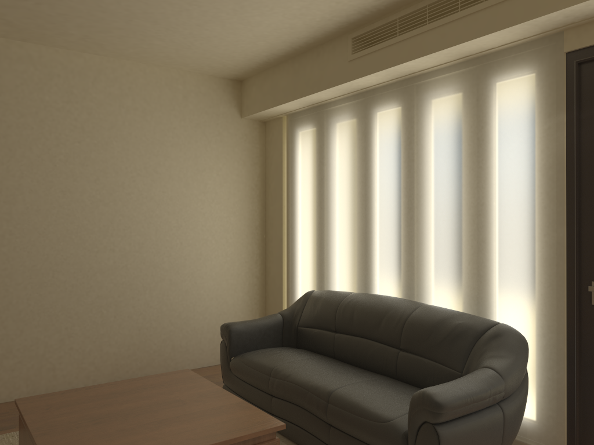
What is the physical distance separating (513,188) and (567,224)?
0.40 m

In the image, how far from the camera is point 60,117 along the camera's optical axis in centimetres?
448

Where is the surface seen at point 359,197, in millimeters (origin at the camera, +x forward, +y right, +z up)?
(4407, 539, 211)

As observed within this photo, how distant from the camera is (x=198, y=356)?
17.2 ft

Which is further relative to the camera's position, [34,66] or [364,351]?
[34,66]

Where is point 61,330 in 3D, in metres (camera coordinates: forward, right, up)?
(4.49, -2.05, -0.94)

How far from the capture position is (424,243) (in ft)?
12.6

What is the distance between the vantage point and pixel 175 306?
509 centimetres

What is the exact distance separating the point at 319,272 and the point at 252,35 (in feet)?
7.19

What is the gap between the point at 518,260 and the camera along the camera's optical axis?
3.22 metres

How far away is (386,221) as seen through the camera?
415cm

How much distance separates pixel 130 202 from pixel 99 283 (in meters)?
0.79

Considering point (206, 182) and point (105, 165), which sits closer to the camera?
point (105, 165)

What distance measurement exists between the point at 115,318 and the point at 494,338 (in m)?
3.33

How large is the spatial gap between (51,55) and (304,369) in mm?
3399

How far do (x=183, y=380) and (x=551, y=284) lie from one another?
2323mm

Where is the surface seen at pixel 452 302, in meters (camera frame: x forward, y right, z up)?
(3.63, 1.09, -0.57)

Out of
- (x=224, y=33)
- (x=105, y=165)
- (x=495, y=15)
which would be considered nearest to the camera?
(x=495, y=15)

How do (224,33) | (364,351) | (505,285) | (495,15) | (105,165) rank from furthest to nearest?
(105,165) > (224,33) > (364,351) > (505,285) > (495,15)

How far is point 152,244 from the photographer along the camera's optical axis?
16.3 ft

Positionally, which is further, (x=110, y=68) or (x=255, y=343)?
(x=110, y=68)

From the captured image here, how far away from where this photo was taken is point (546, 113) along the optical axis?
3.07 m

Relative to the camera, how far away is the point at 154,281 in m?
4.96
